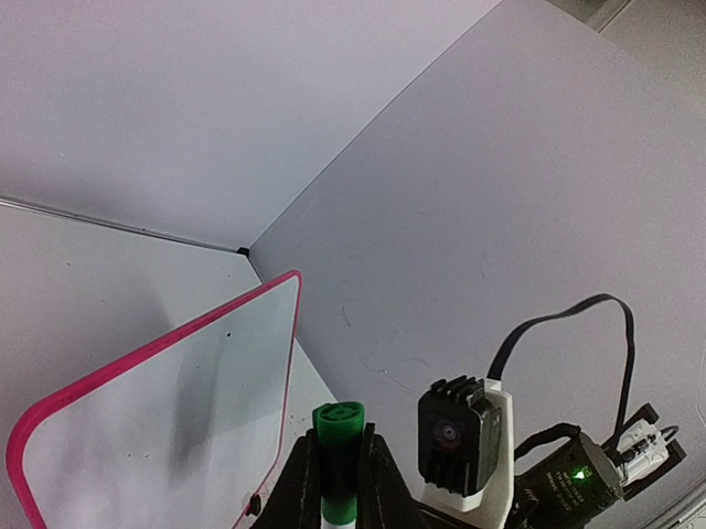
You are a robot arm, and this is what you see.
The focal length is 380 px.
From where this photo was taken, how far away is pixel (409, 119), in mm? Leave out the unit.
788

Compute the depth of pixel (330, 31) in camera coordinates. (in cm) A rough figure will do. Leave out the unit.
57

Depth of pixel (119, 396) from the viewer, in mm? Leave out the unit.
152

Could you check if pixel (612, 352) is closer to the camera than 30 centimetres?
no

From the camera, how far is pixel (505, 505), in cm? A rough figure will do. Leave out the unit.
15

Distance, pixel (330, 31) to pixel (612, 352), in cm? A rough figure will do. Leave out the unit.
75

